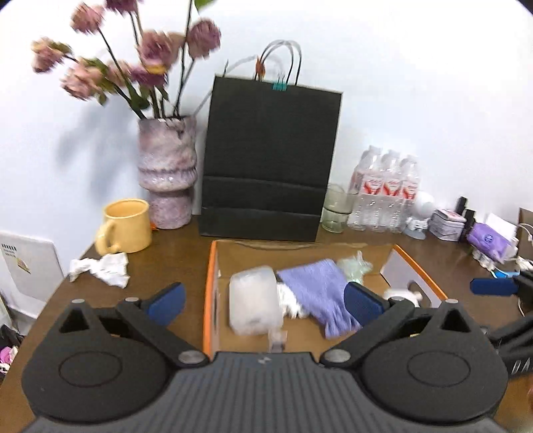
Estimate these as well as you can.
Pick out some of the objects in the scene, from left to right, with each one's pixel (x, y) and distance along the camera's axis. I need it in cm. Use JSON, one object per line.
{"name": "pink flower", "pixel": [82, 81], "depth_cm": 26.1}
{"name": "crumpled white tissue", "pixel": [111, 268], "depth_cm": 35.5}
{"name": "pink flower", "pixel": [114, 75], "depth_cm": 34.2}
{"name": "yellow mug", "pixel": [126, 228], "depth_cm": 40.5}
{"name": "pink flower", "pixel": [138, 73], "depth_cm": 29.9}
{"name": "pink flower", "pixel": [158, 52], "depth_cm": 28.5}
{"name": "marbled vase", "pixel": [168, 157], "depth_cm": 44.7}
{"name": "pink flower", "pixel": [204, 37], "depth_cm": 30.9}
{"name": "white plastic container", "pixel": [255, 308], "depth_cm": 29.8}
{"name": "black paper bag", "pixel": [269, 151], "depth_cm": 47.2}
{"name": "crumpled white tissue", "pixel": [290, 307], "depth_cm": 32.7}
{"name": "purple cloth", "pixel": [319, 286], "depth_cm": 34.9}
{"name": "plastic water bottle", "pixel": [365, 177], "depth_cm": 57.5}
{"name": "cardboard box", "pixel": [392, 267], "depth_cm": 42.0}
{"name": "plastic water bottle", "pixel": [392, 201], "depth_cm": 61.0}
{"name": "plastic water bottle", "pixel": [409, 172], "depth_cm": 58.9}

